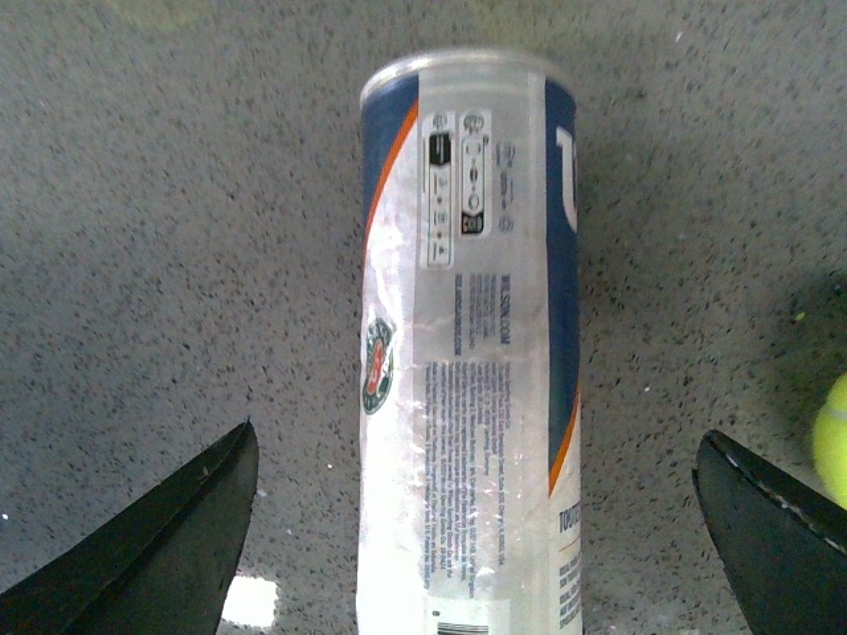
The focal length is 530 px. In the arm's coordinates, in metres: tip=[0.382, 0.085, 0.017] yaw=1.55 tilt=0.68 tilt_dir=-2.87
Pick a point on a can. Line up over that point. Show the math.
Can: at (463, 359)
Spot straight below the gripper: (491, 424)
Error right in the picture ~ -0.007 m
Error up in the picture ~ 0.018 m
Picture right, in the arm's axes = (cos(yaw), sin(yaw)) = (cos(1.55), sin(1.55)) = (0.021, 1.000)
Picture up, in the arm's axes = (-sin(yaw), cos(yaw)) = (-1.000, 0.021)
Move = error right * picture right + error up * picture up = -0.007 * (0.021, 1.000) + 0.018 * (-1.000, 0.021) = (-0.018, -0.007) m
New position = tip + move = (0.382, 0.085) + (-0.018, -0.007) = (0.364, 0.078) m
Length of the move = sqrt((-0.018)**2 + (-0.007)**2) = 0.019 m
Lined up already (within 0.02 m)? 0.019 < 0.02, so yes
